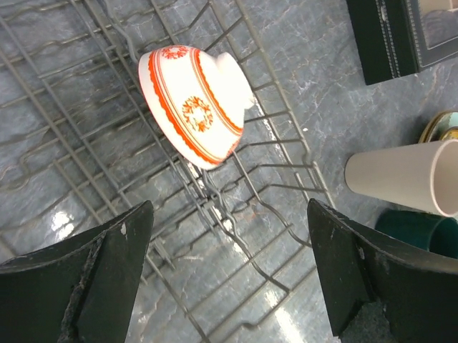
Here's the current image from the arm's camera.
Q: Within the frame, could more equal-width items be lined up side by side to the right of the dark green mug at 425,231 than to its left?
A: no
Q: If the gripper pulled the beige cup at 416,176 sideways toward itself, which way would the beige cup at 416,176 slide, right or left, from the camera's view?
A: left
